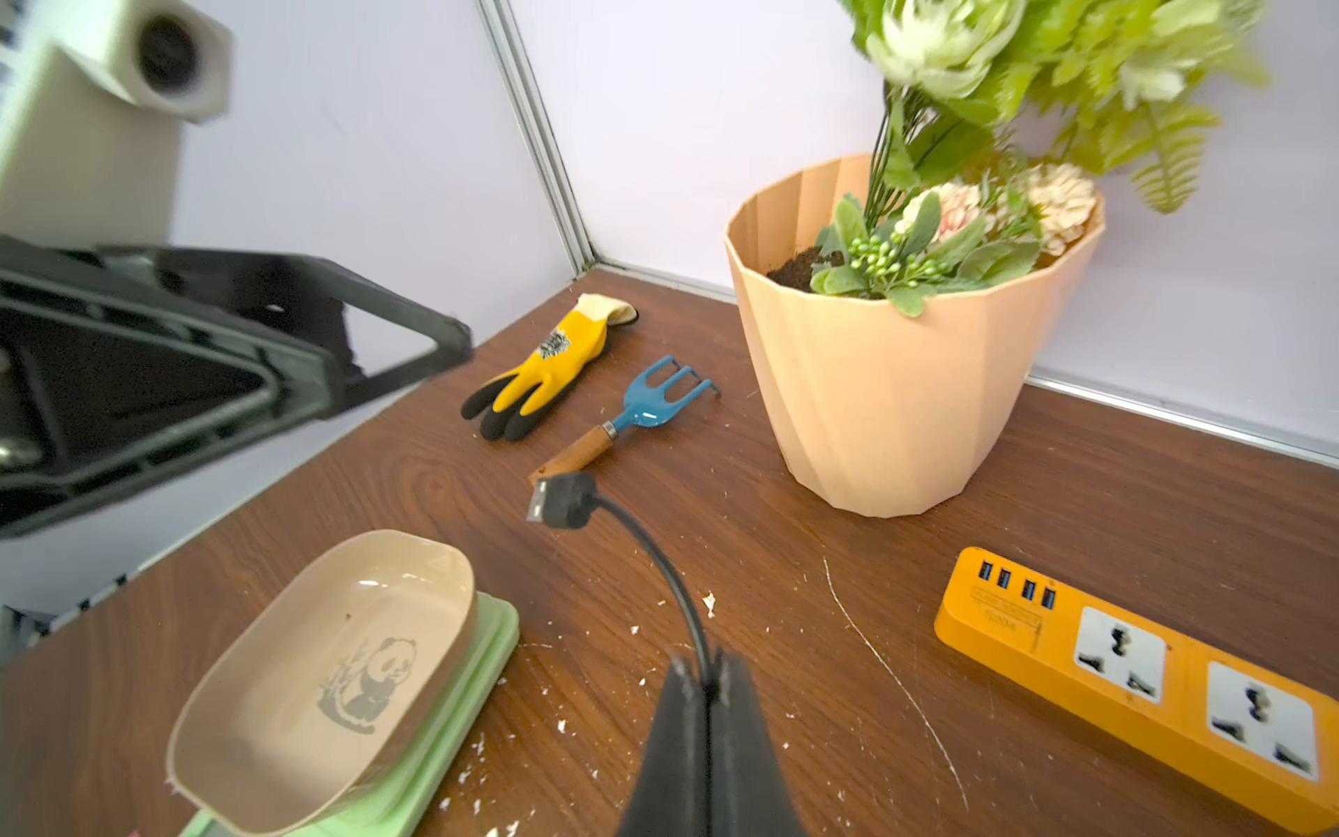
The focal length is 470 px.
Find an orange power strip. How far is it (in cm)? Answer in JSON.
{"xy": [1014, 624], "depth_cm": 25.1}
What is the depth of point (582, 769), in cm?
27.1
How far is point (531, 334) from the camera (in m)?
0.666
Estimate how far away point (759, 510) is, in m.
0.371
